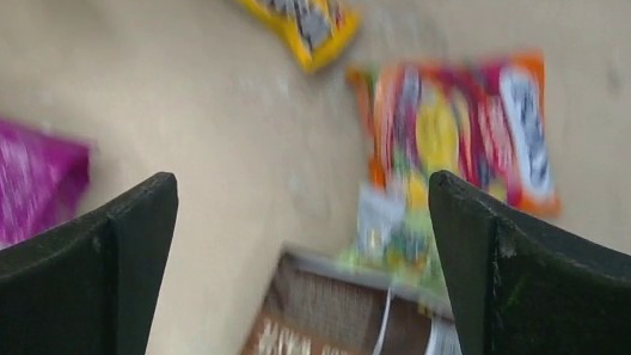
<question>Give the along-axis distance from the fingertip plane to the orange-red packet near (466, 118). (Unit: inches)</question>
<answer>Approximately 5.4 inches.</answer>
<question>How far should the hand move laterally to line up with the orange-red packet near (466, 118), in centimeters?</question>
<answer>It's 11.7 centimeters right.</answer>
